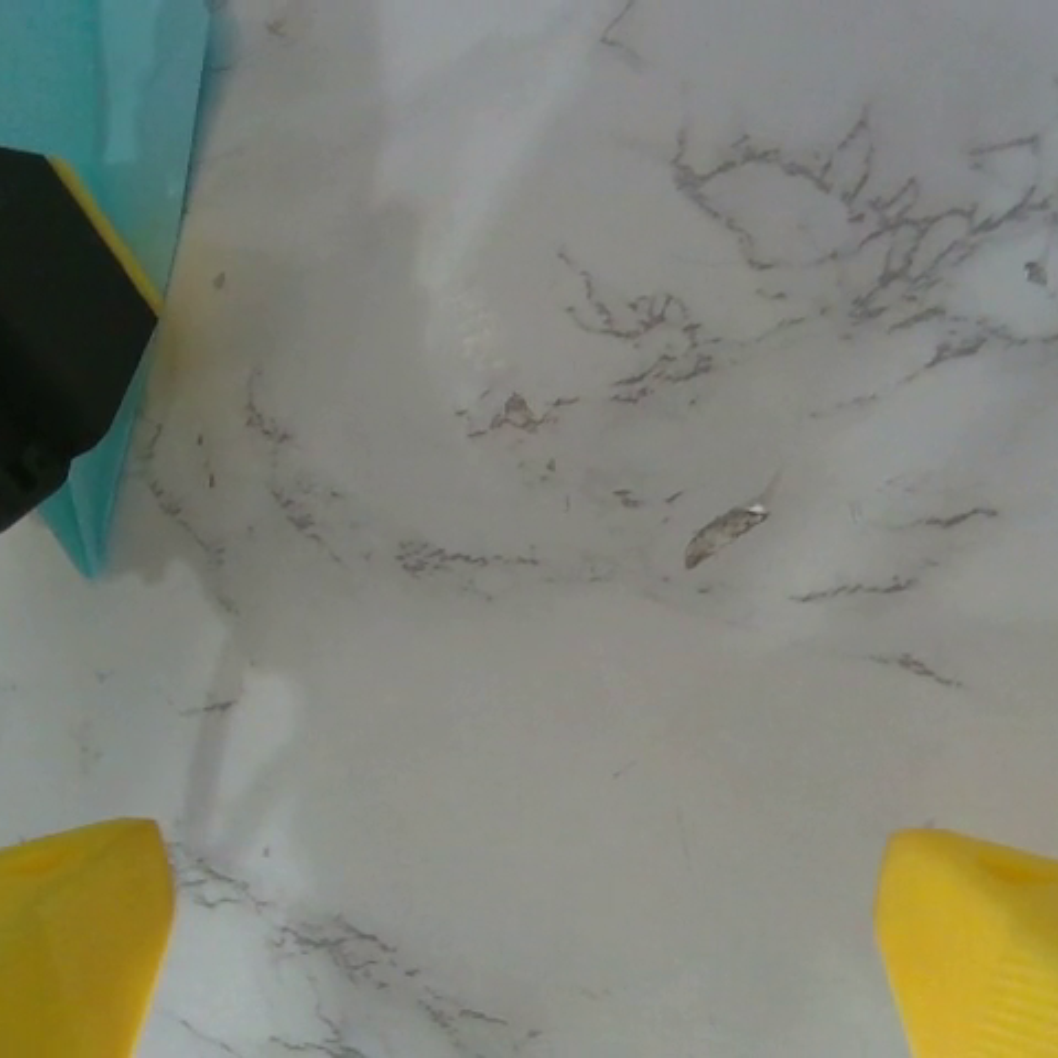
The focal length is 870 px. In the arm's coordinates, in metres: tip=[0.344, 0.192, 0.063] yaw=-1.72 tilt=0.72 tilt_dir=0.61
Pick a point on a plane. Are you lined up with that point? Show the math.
Plane: pixel (148, 133)
Going straight down, the gripper lands at: (690, 785)
Offset right in the picture ≈ -0.129 m
Offset up in the picture ≈ 0.138 m
Picture right, in the arm's axes = (cos(yaw), sin(yaw)) = (cos(-1.72), sin(-1.72)) = (-0.149, -0.989)
Picture up, in the arm's axes = (-sin(yaw), cos(yaw)) = (0.989, -0.149)
Move = offset right × picture right + offset up × picture up = -0.129 × (-0.149, -0.989) + 0.138 × (0.989, -0.149) = (0.156, 0.107) m
New position = tip + move = (0.344, 0.192) + (0.156, 0.107) = (0.500, 0.299) m
Length of the move = √(0.156² + 0.107²) = 0.189 m
Lined up (within 0.02 m)? 0.189 ≥ 0.02, so no
